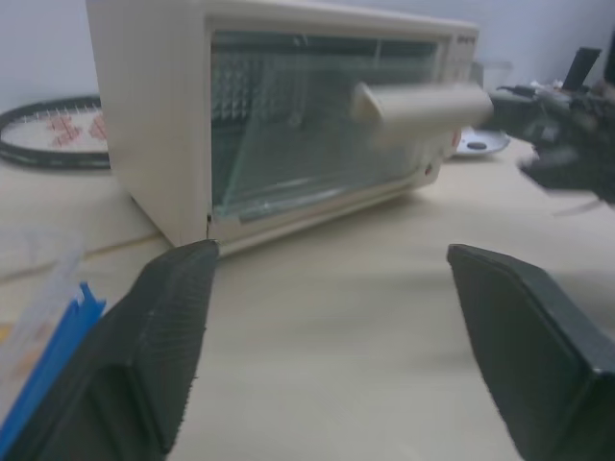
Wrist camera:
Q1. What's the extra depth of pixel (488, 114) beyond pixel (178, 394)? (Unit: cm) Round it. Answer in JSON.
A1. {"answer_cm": 22}

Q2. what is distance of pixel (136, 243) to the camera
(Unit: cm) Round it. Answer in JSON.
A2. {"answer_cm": 31}

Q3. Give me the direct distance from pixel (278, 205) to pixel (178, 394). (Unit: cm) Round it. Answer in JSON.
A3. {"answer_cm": 23}

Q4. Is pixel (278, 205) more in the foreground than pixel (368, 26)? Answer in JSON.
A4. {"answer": false}

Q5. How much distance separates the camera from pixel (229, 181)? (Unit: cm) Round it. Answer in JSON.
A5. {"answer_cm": 27}

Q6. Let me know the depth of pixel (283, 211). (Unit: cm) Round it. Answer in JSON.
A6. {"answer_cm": 29}

